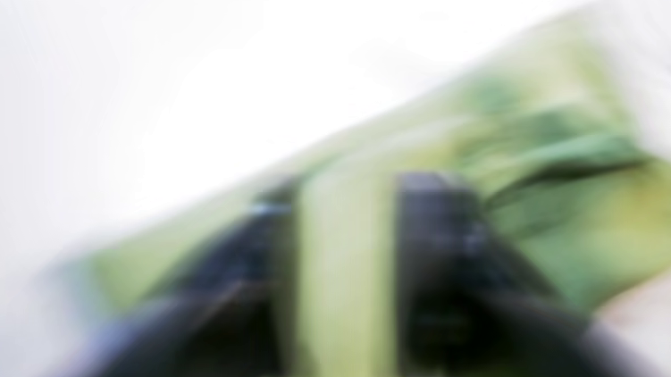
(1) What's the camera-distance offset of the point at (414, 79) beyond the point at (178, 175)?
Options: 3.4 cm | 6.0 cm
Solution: 6.0 cm
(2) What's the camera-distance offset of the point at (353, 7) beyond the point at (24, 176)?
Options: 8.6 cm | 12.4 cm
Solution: 8.6 cm
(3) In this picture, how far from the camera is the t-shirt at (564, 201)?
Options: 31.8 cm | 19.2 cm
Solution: 31.8 cm
